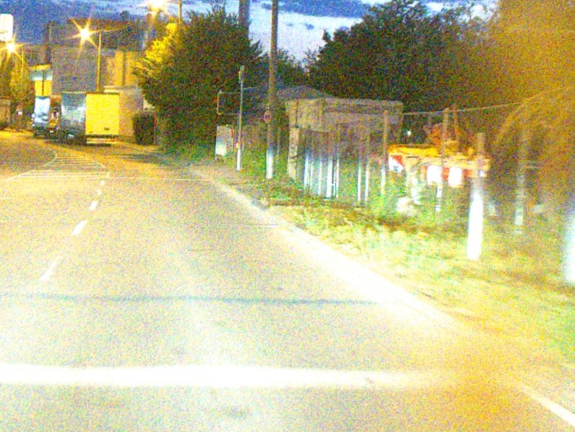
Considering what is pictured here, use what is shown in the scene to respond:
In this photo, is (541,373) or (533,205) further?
(533,205)

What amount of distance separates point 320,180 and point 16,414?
2491cm

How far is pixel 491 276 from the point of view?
12.0 meters

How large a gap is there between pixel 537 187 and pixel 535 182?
12 cm

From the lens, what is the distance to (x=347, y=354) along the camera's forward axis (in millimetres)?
8587

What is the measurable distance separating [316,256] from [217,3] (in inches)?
2123

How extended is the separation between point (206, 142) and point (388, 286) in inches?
2067

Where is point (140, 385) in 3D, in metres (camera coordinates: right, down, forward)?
(-0.91, 1.00, 7.23)

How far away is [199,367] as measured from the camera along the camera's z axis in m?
7.85

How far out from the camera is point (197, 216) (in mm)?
23074

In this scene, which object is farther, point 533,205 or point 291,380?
point 533,205

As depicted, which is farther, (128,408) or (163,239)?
(163,239)

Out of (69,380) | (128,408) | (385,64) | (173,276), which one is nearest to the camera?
(128,408)

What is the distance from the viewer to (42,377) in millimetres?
7458

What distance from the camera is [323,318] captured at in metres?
10.3

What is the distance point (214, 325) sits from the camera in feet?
31.7

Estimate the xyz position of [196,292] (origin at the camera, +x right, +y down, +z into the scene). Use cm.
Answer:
(-91, 73, 1165)

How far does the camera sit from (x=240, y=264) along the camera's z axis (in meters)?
14.7

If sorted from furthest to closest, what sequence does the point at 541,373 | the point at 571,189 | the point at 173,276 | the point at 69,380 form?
the point at 173,276, the point at 571,189, the point at 541,373, the point at 69,380

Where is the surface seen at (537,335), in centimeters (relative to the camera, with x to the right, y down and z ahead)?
(187, 85, 909)

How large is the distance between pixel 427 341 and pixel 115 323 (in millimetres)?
2522

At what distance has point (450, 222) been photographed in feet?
58.2

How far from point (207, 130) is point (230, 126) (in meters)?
5.00
